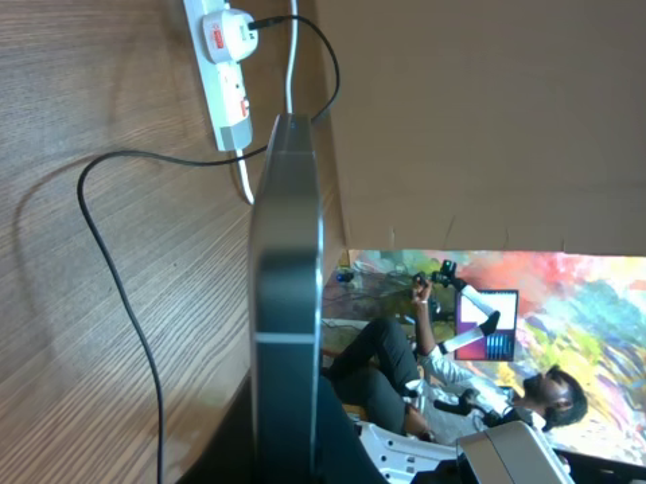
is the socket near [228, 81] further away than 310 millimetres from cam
yep
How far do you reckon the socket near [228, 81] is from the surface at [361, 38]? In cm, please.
~41.4 centimetres
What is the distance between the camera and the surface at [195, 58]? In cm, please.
~46.9 centimetres
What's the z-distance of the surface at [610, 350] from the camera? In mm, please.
~2534 millimetres
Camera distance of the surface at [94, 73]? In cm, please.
~34.3 centimetres
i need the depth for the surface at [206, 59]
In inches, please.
~18.4 inches
